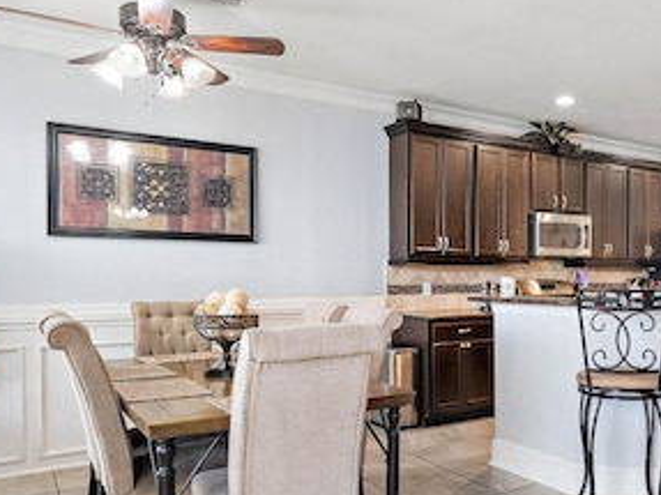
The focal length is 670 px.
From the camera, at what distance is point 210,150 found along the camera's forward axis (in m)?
4.84

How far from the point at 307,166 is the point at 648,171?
3846mm

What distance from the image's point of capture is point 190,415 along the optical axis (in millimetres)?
2153

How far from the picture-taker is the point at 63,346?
90.2 inches

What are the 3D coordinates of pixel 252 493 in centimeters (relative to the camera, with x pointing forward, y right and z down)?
(211, -22, 75)

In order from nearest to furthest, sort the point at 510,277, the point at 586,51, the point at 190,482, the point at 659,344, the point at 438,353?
the point at 190,482, the point at 659,344, the point at 586,51, the point at 438,353, the point at 510,277

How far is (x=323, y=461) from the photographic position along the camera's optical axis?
7.22 feet

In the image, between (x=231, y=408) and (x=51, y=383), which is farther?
(x=51, y=383)

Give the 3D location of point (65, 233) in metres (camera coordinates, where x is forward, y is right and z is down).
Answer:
(4.44, -1.57, -0.08)

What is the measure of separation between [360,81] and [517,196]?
5.96 ft

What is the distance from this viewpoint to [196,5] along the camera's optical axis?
3.81 meters

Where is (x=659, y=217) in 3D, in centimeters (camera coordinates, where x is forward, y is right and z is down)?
(674, 358, -33)

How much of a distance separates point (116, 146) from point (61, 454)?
1924mm

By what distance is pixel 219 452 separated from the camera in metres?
2.73

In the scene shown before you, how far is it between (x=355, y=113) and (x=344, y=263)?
120 cm

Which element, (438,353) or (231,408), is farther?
(438,353)

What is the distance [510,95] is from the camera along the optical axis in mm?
5295

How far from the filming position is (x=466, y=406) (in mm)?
5116

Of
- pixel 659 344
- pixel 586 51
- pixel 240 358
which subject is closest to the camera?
pixel 240 358

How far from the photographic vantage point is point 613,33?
3785mm

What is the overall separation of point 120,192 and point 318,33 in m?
1.63

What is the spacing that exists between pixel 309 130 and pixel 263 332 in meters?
3.42

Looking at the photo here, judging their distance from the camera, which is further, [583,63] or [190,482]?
[583,63]
